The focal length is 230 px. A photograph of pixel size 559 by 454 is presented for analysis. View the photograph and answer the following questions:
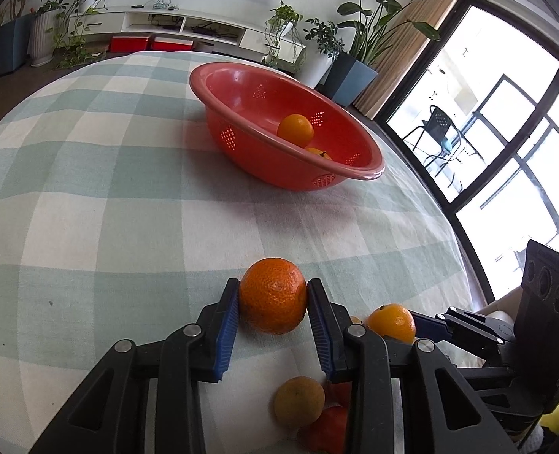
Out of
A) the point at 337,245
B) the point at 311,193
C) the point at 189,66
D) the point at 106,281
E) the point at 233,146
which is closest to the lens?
the point at 106,281

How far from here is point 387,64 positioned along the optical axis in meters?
1.87

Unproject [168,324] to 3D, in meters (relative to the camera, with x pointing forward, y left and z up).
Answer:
(0.103, 0.057, -0.050)

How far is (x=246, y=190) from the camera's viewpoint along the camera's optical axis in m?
0.18

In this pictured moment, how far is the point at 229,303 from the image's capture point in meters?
0.10

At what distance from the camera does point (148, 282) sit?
0.364ft

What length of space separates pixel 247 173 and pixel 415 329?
0.622ft

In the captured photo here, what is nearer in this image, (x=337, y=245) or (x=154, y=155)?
(x=154, y=155)

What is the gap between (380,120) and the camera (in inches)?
94.94

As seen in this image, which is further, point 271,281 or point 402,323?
point 402,323

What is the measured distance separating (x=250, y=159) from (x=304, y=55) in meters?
2.14

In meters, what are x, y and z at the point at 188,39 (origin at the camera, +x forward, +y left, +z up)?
(1.365, 0.739, 1.549)

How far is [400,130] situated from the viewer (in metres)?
2.41

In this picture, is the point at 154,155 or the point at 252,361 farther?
the point at 154,155

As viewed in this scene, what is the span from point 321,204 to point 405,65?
2605 millimetres

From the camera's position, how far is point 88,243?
0.10 m

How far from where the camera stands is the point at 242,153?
0.16 metres

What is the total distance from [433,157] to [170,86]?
9.175 feet

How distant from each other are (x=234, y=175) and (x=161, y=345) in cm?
14.6

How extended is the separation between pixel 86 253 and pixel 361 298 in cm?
19.1

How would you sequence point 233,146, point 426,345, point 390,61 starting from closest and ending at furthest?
1. point 426,345
2. point 233,146
3. point 390,61

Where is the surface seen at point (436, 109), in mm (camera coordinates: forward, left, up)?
(1920, -1739, 1287)

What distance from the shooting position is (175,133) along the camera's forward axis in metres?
0.19
